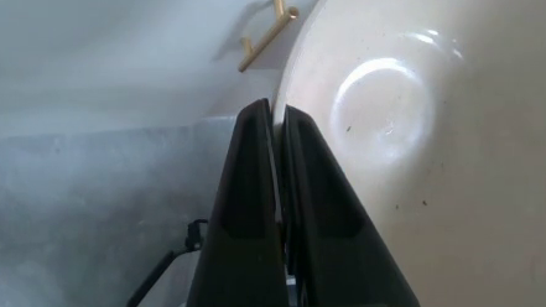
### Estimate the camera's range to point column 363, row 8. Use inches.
about 5.6 inches

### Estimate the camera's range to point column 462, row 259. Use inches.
about 6.6 inches

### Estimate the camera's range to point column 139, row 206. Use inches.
about 36.5 inches

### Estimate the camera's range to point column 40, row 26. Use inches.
about 12.7 inches

